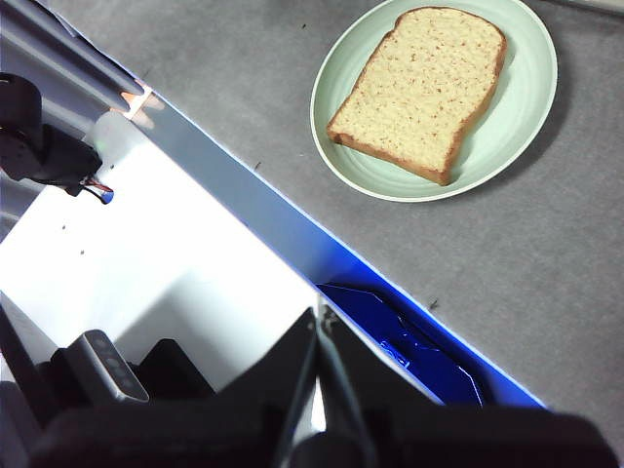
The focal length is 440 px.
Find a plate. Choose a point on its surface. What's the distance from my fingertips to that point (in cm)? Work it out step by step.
Where the fingertips would meet: at (319, 317), depth ≈ 13.4 cm
Plate: at (531, 108), depth ≈ 33.4 cm
Ahead = object depth − fingertip depth = 33.4 − 13.4 = 20.0 cm
Right of the fingertips ≈ 16.0 cm
Down from the fingertips ≈ -12.0 cm
Distance = √(ahead² + right² + down²) = √(20.0² + 16.0² + (-12.0)²) = 28.3 cm
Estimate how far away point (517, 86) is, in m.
0.35
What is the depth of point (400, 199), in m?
0.35
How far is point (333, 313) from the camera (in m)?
0.12
